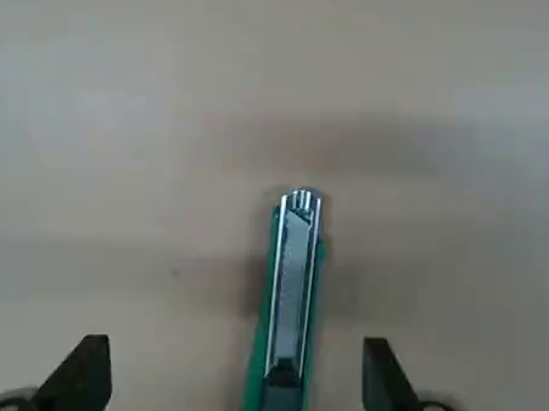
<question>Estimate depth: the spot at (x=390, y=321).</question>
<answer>I'd say 27.2 centimetres.</answer>
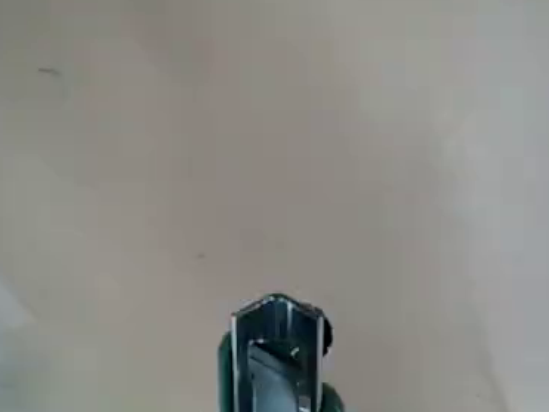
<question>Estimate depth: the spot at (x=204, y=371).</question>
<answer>I'd say 61.6 centimetres.</answer>
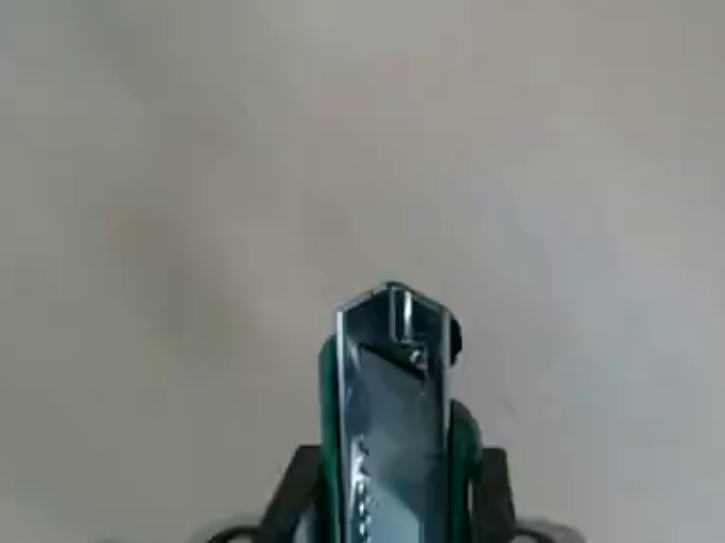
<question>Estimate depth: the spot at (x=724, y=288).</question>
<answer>I'd say 32.1 centimetres.</answer>
